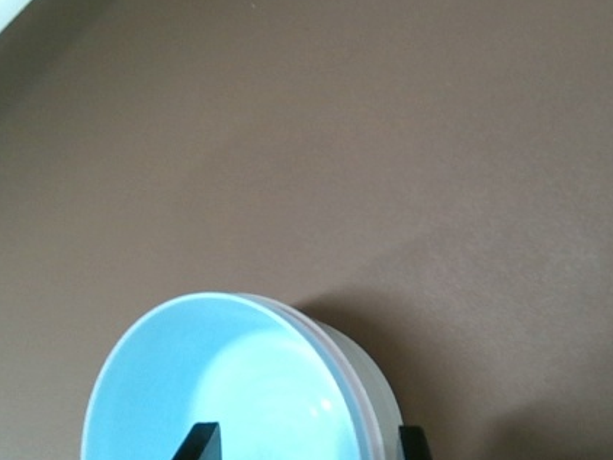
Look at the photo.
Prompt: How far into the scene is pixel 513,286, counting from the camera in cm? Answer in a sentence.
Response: The distance between the camera and pixel 513,286 comes out to 19.8 cm.

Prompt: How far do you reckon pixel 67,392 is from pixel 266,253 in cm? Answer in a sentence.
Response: A straight line from pixel 67,392 to pixel 266,253 would be 15.3 cm long.

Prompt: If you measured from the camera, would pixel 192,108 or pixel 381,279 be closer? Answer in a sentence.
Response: Comparing pixel 192,108 with pixel 381,279, the nearer to the camera is pixel 381,279.

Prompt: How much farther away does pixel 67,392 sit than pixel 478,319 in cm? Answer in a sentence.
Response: The depth of pixel 67,392 minus the depth of pixel 478,319 comes out to 11.6 cm.

